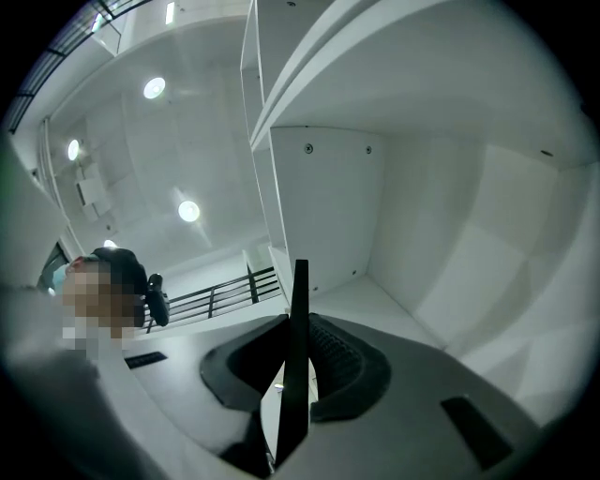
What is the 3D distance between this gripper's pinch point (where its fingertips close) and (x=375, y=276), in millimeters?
296

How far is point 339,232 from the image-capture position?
27.5 centimetres

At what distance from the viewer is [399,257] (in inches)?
9.38

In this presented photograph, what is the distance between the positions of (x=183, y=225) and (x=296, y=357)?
1272 millimetres

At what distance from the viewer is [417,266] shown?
202 mm

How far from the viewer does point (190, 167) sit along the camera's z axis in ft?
2.533

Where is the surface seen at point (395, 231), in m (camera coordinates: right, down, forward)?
(0.184, -0.024, 0.240)

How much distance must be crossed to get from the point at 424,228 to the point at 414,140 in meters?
0.136

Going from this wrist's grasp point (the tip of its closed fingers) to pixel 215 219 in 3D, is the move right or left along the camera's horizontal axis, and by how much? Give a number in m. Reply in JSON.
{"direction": "left", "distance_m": 0.665}

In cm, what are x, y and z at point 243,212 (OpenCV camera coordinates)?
(-45.4, -25.4, 109.8)

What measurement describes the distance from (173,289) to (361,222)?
1.769 metres

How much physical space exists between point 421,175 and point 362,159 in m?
0.100

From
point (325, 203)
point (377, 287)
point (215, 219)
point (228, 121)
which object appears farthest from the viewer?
point (215, 219)

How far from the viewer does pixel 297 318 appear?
0.106 meters

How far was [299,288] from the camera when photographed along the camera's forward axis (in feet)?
0.395

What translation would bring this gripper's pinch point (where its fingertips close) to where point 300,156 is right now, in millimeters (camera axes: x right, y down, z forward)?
(9, -178, 76)

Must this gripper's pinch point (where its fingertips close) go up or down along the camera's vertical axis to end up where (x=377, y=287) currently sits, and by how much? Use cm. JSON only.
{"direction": "down", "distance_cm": 5.7}

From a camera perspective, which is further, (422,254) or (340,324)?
(422,254)

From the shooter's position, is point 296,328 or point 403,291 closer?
point 296,328

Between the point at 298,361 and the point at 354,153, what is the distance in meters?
0.280

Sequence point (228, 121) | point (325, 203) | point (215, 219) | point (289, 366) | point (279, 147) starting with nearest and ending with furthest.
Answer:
point (289, 366) < point (279, 147) < point (325, 203) < point (228, 121) < point (215, 219)

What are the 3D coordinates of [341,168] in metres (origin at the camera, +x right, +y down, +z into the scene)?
(0.070, -0.124, 0.211)

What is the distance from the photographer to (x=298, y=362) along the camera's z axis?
0.278 ft

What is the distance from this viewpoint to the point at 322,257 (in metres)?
0.292

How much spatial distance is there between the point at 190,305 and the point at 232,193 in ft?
3.879

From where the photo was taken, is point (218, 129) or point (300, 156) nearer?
point (300, 156)

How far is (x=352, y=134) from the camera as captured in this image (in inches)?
7.33
